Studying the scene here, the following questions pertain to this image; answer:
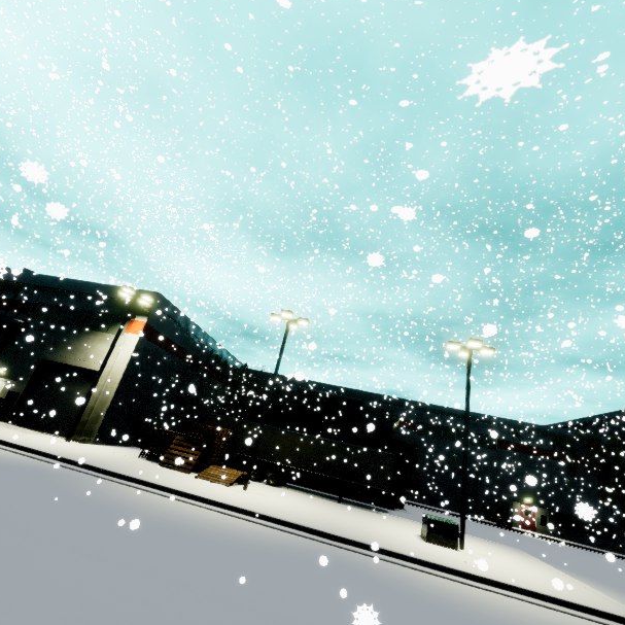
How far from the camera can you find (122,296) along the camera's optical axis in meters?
25.2

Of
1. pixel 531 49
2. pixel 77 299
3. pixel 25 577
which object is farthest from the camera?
pixel 77 299

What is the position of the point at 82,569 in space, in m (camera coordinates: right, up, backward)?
(-4.14, -4.66, -5.91)

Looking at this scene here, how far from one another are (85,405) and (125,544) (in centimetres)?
1593

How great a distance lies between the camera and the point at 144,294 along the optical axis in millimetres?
22617

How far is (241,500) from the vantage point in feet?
46.2

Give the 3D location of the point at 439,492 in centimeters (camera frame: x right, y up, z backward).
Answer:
(1410, -2014, -3638)

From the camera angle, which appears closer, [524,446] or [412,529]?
[412,529]

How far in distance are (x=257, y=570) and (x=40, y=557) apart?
172 inches

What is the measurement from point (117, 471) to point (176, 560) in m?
8.74

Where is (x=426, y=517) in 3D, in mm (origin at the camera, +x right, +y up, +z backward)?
(5340, -9606, -15257)

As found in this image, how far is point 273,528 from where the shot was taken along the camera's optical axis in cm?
1187

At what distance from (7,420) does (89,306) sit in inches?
357

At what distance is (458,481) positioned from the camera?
36598mm

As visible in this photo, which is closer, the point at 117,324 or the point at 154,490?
the point at 154,490

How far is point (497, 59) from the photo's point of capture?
0.50m

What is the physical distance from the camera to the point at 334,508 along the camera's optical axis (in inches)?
719

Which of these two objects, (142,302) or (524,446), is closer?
(142,302)

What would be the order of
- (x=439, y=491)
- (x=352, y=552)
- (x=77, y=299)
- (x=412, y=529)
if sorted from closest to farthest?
(x=352, y=552) → (x=412, y=529) → (x=77, y=299) → (x=439, y=491)

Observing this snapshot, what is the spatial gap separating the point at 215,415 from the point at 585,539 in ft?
127

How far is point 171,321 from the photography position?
27.3 meters

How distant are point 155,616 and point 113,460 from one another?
1413 cm

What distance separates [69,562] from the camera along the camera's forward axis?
6.06 m
